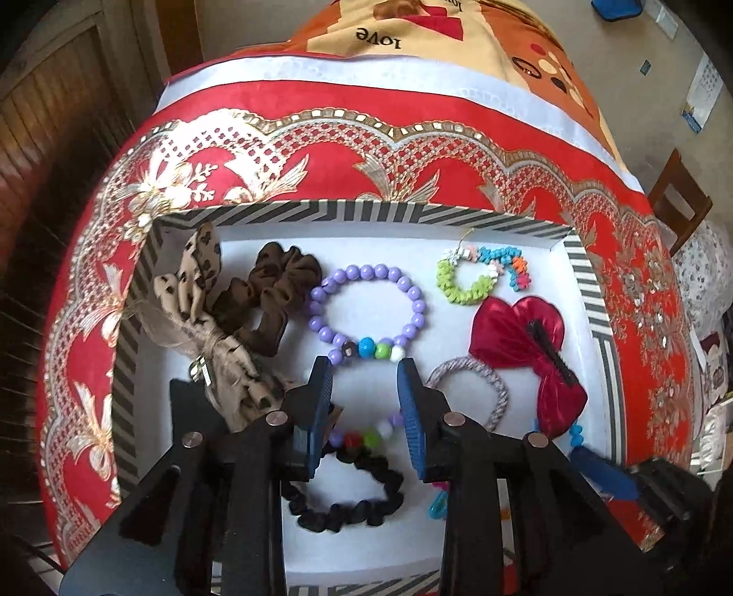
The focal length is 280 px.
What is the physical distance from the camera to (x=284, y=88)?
0.662ft

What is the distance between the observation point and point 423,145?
20.8 centimetres

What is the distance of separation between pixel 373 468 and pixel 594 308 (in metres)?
0.201

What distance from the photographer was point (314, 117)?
20.4cm

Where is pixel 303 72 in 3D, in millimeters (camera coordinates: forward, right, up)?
(204, -58, 221)

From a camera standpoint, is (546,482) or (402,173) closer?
(546,482)

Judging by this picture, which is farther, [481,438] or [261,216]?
[261,216]

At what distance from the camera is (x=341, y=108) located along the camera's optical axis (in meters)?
0.207

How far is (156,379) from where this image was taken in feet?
0.447

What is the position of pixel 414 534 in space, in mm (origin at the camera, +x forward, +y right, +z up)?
(123, 31, -139)

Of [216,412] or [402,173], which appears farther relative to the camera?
[402,173]

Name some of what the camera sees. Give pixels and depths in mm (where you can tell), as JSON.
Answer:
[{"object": "leopard bow", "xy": [201, 312], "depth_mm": 132}, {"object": "wooden chair", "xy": [677, 201]}, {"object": "purple bracelet", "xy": [366, 304]}, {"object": "brown scrunchie", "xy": [270, 293], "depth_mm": 148}, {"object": "striped-rim white tray", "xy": [366, 211], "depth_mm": 171}, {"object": "multicoloured bead bracelet", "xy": [366, 350]}]

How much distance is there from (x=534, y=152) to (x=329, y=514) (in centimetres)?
34.7

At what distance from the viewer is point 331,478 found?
13.4 centimetres

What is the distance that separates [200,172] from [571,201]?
0.371 meters

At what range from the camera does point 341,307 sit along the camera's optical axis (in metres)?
0.174

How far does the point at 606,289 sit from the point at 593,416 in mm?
140

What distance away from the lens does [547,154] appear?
22.9 centimetres
